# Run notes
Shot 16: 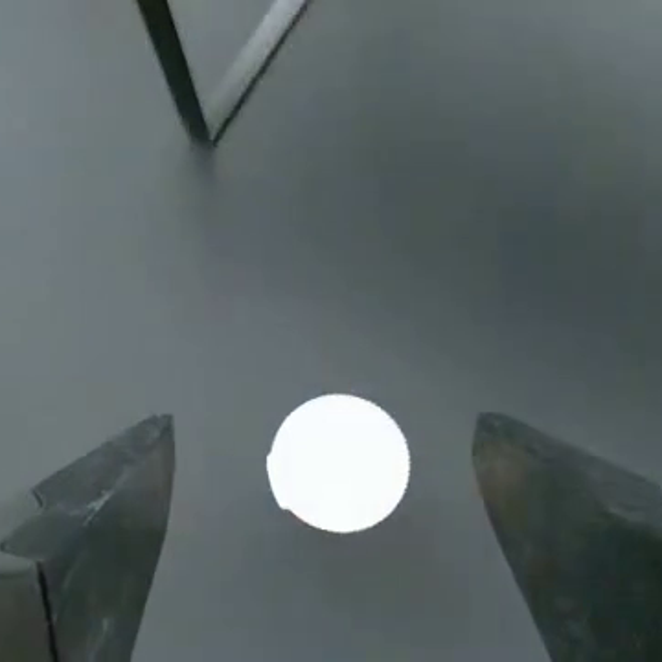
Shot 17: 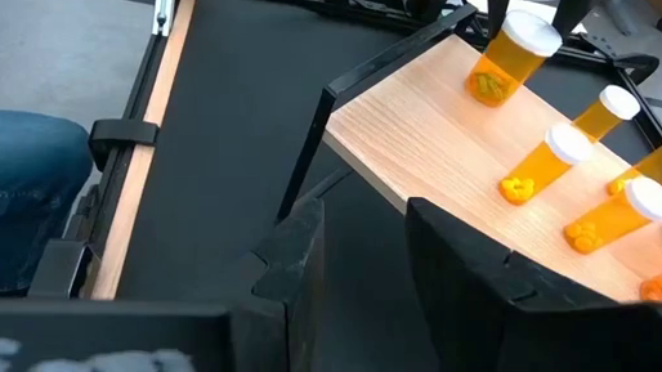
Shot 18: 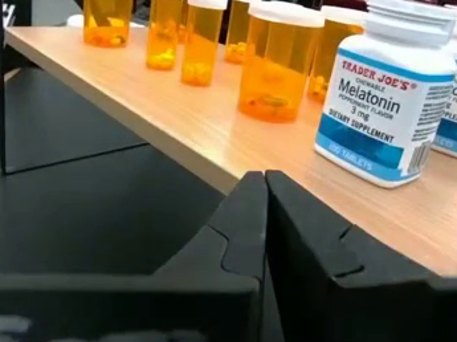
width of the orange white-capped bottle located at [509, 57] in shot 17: 3.9cm
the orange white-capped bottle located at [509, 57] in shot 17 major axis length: 7.4cm
